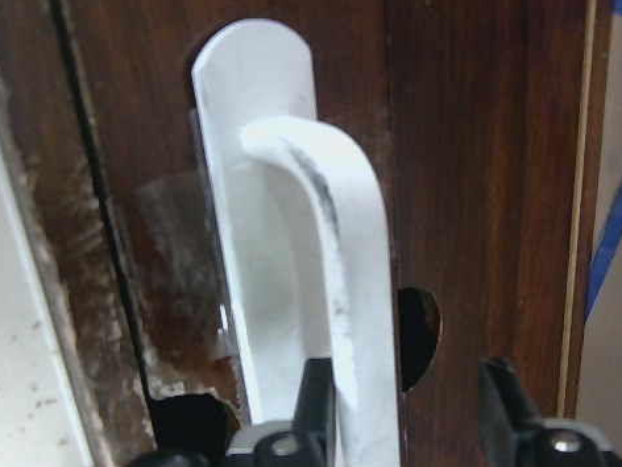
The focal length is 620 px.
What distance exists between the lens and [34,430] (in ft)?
0.452

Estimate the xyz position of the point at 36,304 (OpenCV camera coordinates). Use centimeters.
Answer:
(-5.6, 1.4, 13.1)

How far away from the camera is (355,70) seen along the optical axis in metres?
0.158

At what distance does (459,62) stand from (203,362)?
112 millimetres

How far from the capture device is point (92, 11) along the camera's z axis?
117 millimetres

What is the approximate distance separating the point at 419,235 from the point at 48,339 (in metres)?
0.107

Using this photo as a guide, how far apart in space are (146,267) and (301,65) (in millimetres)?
56

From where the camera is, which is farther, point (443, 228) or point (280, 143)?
point (443, 228)

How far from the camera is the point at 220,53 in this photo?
0.130 meters

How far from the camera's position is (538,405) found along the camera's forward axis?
0.262m

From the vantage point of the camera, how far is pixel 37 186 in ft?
0.391

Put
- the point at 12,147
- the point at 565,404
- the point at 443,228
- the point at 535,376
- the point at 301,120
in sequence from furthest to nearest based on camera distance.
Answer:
the point at 565,404, the point at 535,376, the point at 443,228, the point at 301,120, the point at 12,147

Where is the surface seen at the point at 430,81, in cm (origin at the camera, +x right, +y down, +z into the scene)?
(3.4, -4.4, 17.5)

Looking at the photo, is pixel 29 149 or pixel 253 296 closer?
pixel 29 149

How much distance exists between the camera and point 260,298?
0.490 ft

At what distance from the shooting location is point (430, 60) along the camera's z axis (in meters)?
0.173

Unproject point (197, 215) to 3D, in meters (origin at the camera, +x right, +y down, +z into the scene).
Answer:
(-0.025, -0.004, 0.140)

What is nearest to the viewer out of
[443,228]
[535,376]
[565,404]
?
[443,228]

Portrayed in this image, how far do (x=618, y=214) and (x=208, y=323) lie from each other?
0.580ft

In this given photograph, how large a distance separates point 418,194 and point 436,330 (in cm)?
5.1

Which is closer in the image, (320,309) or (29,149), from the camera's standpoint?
(29,149)

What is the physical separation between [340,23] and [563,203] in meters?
0.129

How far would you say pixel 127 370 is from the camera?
0.455 feet
